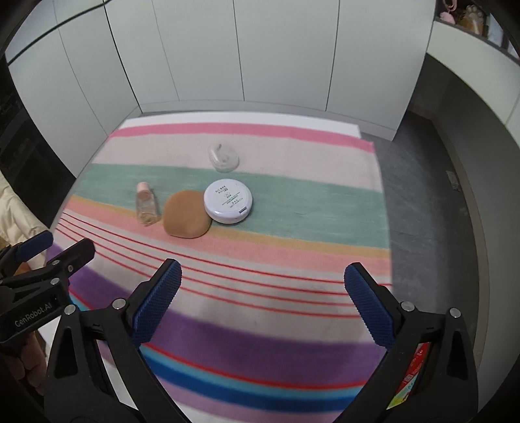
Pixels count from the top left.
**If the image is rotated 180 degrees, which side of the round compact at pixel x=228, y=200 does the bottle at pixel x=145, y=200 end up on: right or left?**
Right

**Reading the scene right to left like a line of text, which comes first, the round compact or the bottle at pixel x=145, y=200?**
The round compact

